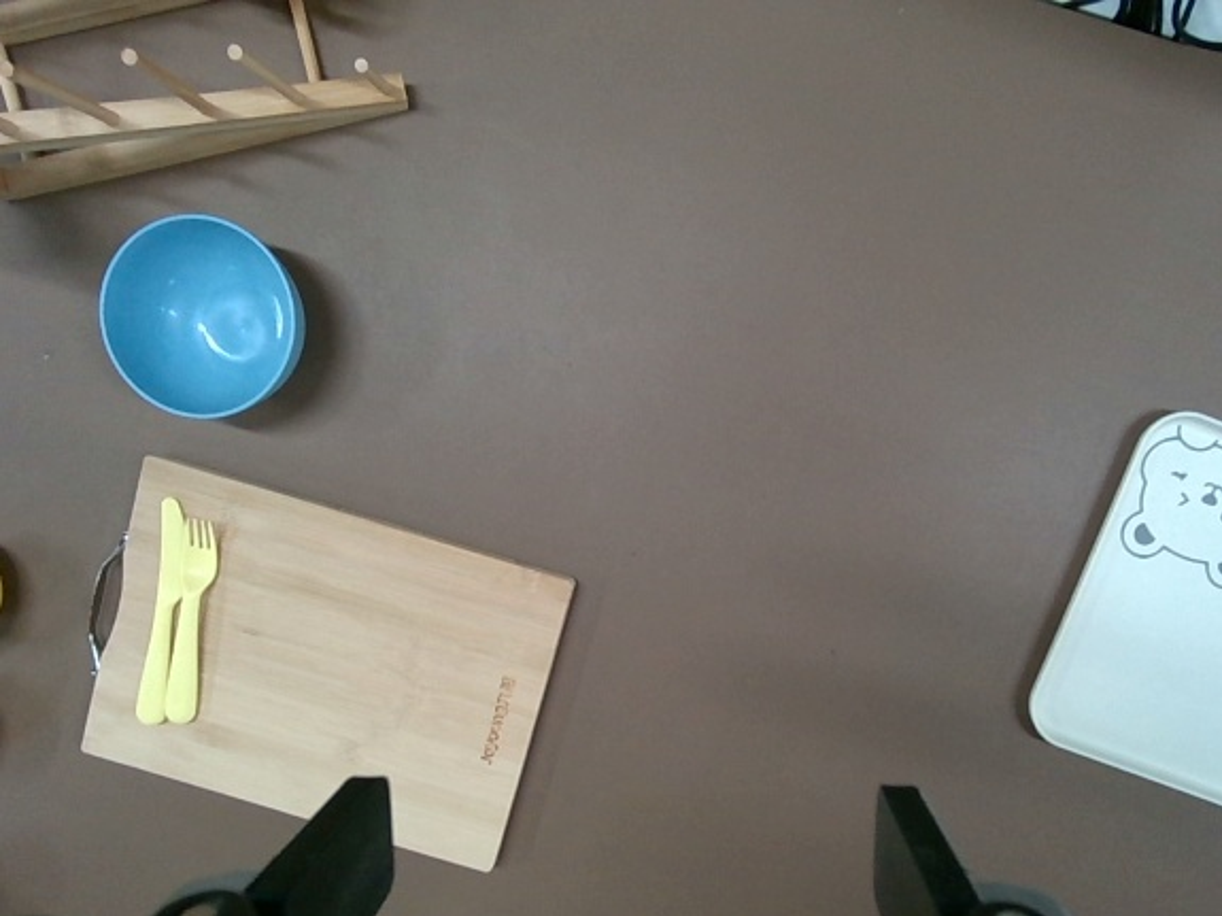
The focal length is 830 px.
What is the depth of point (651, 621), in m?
0.623
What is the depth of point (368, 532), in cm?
60.7
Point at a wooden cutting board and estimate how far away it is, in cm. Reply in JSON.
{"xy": [375, 649], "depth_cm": 61.6}
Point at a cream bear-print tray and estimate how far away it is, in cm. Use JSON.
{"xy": [1201, 668], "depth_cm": 61.6}
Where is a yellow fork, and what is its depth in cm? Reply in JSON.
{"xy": [200, 551], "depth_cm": 60.7}
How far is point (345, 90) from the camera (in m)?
0.564
